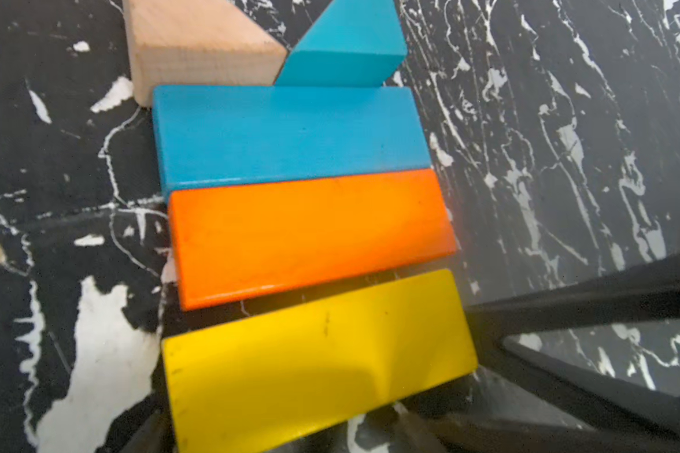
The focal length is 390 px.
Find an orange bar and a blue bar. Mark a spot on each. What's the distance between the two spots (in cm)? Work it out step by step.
Orange bar: at (261, 237), depth ≈ 10.7 cm
Blue bar: at (234, 136), depth ≈ 11.1 cm
Gap across the image ≈ 2.8 cm
Depth gap = 11.1 - 10.7 = 0.4 cm
Distance = sqrt(gap across the image^2 + depth gap^2) = sqrt(2.8^2 + 0.4^2) = 2.8 cm
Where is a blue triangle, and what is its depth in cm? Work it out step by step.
Position in the image: (350, 52)
Edge pixels: (322, 13), (393, 72)
Size in pixels = sqrt((393 - 322)^2 + (72 - 13)^2) = 92 px
True size ≈ 2.9 cm
Depth = focal length * true size / size in pixels = 390 * 2.9 / 92 = 12.3 cm
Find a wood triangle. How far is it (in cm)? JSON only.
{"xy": [195, 43], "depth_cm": 9.9}
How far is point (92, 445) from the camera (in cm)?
9.3
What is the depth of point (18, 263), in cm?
9.8
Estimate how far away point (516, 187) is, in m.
0.166
